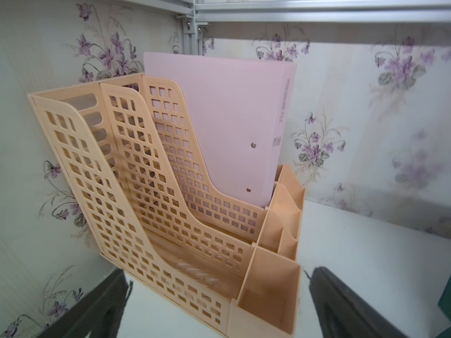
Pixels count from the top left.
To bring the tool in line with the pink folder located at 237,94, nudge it right.
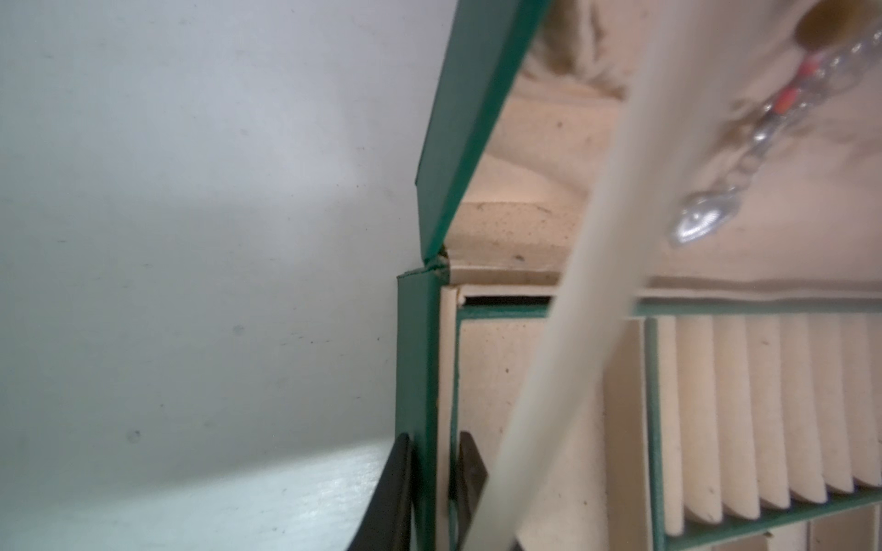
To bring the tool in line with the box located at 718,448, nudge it right.
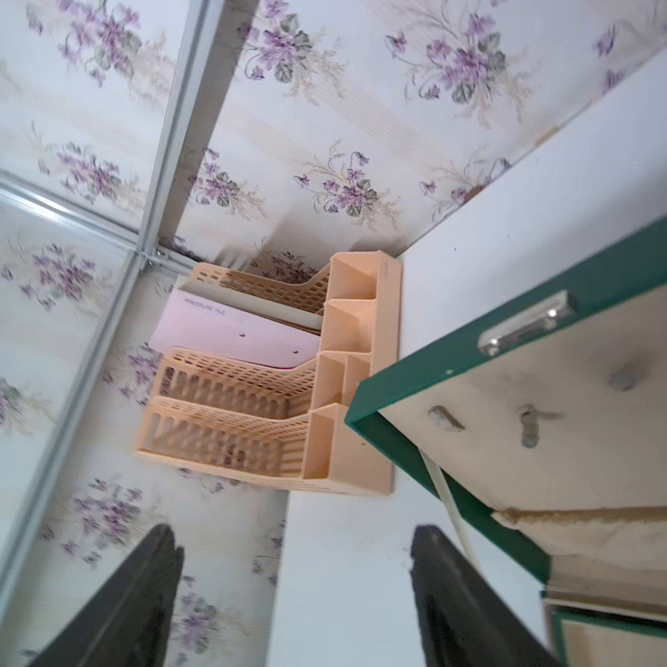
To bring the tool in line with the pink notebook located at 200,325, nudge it left.
